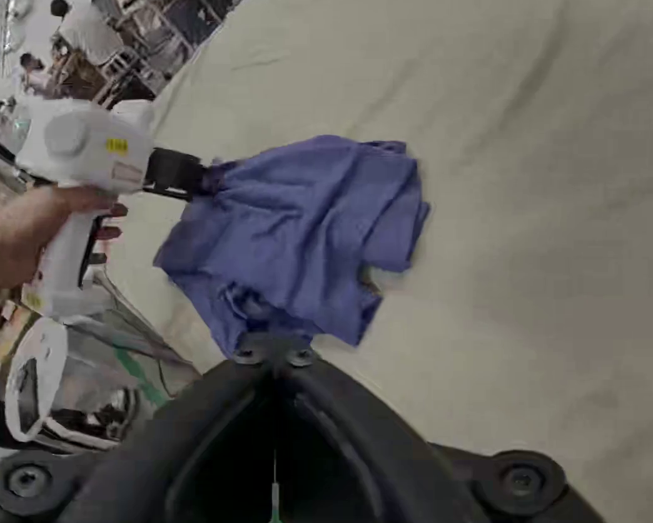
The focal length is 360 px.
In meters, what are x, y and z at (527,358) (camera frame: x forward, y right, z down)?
(0.213, 0.133, 0.070)

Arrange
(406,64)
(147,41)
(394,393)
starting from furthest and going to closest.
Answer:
(147,41) > (406,64) > (394,393)

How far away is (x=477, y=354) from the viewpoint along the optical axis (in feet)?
0.759

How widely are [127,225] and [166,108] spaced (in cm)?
36.2

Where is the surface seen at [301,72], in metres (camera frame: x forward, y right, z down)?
(0.501, -0.034, -0.294)

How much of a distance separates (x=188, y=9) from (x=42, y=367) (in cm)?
248.9

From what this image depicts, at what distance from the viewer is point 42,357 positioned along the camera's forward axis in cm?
57.5

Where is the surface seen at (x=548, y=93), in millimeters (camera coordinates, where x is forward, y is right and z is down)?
(275, 220, -144)

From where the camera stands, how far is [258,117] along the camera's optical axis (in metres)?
0.498

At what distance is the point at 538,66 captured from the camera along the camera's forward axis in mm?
292

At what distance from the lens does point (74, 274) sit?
265mm

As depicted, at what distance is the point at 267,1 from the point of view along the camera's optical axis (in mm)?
780

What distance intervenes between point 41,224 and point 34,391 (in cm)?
55.7

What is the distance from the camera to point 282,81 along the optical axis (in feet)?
1.692

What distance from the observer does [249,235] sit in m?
0.327

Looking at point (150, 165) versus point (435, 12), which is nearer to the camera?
point (150, 165)

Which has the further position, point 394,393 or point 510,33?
point 510,33

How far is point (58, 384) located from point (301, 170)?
0.604m

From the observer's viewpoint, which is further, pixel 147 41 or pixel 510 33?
pixel 147 41

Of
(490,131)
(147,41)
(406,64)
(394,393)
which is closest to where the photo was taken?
(394,393)

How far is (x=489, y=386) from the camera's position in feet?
0.716

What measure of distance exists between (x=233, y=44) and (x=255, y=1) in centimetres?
26.9

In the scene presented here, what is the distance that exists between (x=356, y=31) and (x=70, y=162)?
1.522 ft
